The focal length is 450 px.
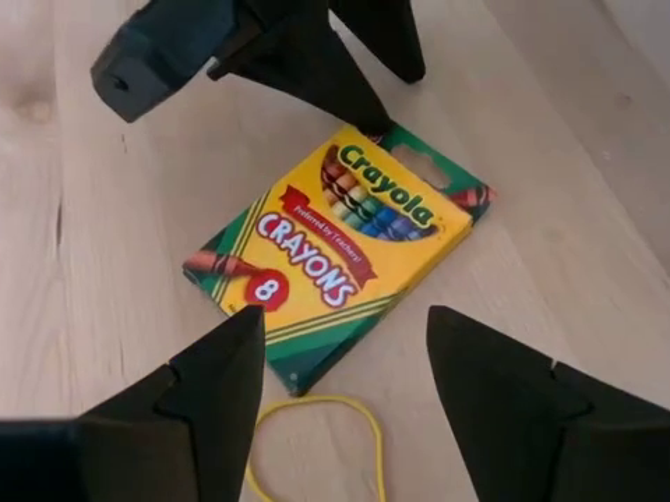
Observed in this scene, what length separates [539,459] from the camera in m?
0.067

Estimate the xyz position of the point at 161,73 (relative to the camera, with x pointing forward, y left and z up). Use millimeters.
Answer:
(124, 49, 50)

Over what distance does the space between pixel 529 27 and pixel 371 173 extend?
121mm

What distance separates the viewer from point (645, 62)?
219 millimetres

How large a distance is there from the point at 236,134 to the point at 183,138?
28mm

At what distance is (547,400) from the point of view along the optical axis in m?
0.066

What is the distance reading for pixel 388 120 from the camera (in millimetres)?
204

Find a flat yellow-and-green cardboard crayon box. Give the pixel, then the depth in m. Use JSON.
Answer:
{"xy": [339, 258], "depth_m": 0.183}

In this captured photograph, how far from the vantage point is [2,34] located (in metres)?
0.270

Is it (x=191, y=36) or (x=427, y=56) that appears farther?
(x=427, y=56)

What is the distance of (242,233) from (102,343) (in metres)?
0.076

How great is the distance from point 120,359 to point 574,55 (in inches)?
9.89

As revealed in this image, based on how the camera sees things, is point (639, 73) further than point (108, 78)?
Yes

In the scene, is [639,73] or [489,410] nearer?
[489,410]

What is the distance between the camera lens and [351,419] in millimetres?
168

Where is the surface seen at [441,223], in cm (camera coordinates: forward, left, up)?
(18.4, -4.2, 1.1)

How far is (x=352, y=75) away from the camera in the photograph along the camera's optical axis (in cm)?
18.0

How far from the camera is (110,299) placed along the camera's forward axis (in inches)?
7.65
